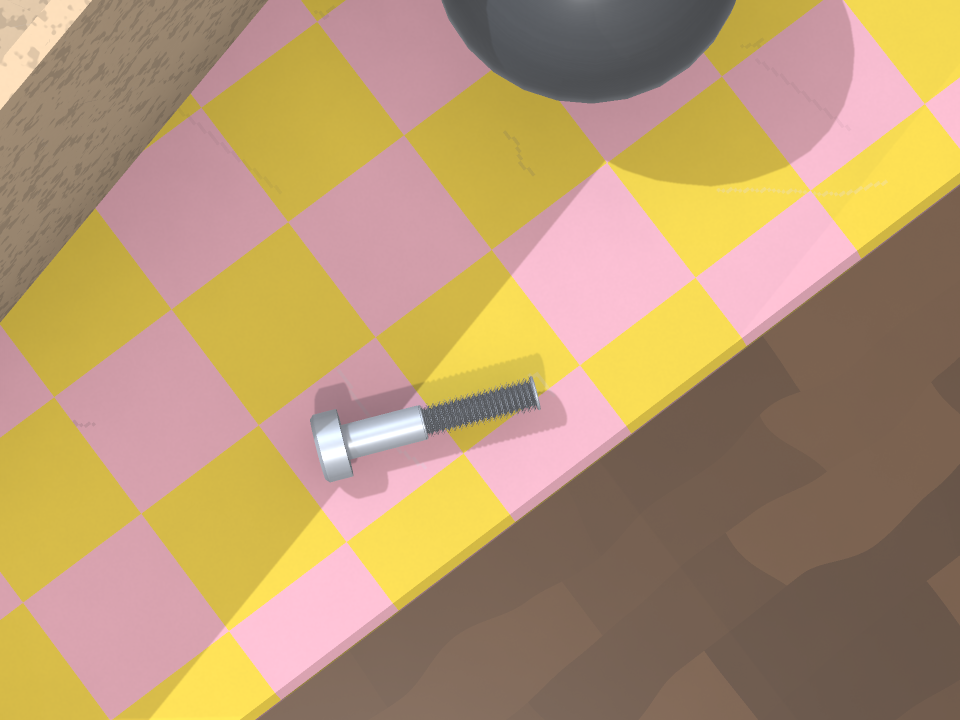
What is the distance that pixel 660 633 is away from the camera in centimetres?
121.9

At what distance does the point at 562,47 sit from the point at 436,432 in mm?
91

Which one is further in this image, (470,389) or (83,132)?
(470,389)

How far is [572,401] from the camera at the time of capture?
1.934 ft

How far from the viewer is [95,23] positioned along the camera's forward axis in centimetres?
48.8

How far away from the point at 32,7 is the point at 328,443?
0.390 ft

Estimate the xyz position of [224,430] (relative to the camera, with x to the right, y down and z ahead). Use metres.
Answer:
(-0.056, 0.016, 0.589)

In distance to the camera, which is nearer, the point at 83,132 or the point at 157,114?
the point at 83,132

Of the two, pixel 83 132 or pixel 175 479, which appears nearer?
pixel 83 132

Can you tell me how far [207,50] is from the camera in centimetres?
58.0

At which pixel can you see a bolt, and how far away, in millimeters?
[409, 425], 578 millimeters

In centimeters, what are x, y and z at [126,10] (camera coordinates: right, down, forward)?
(-6.6, -6.5, 50.0)

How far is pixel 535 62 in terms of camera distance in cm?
54.8

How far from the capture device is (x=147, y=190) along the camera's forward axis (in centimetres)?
59.4

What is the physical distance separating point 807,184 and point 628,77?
63 millimetres

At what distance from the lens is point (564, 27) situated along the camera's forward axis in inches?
21.22

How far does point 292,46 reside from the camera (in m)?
0.596

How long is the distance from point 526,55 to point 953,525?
0.720 m
